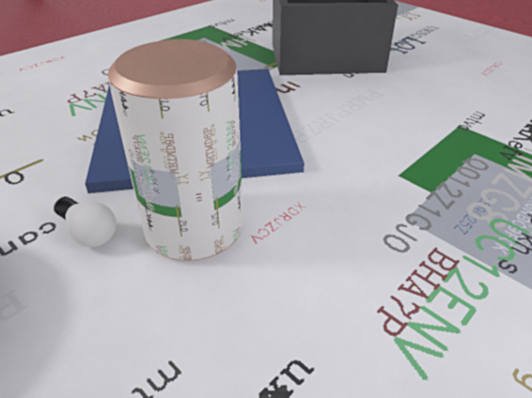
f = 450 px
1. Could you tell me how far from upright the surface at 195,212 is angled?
about 0 deg
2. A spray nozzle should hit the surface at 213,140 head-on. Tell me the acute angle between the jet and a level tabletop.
about 0 deg
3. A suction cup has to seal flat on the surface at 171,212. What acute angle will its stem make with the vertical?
about 90 deg
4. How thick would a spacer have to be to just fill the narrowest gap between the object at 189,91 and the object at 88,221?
about 16 mm
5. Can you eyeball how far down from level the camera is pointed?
about 41 deg
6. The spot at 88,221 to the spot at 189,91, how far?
about 119 mm
